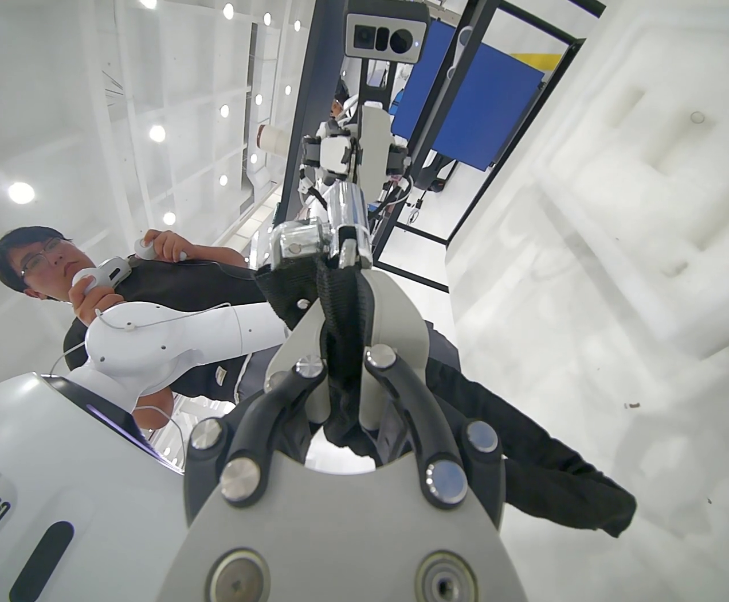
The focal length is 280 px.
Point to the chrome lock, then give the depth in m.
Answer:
(349,212), 0.121 m

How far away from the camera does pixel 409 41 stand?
0.200 meters

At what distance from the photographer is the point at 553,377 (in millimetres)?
292

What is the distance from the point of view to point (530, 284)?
37.1 cm

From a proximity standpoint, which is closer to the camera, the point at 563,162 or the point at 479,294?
the point at 563,162

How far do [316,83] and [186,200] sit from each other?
4625 mm

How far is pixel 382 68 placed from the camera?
0.235 m

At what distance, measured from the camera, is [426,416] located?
7.0 cm

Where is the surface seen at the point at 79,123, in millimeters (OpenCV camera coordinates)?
(-3128, -1932, 2594)

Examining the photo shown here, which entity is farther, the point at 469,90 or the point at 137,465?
the point at 469,90

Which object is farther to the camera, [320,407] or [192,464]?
[320,407]

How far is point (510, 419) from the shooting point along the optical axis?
5.55 inches

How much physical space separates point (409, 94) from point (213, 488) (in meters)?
1.743

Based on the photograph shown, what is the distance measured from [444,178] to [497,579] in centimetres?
278.2

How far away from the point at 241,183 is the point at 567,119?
5776 mm

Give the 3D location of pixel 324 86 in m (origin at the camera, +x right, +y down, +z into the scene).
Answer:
(-0.109, -0.584, 0.703)

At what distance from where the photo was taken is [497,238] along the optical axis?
0.484m

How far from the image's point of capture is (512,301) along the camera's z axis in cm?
39.6
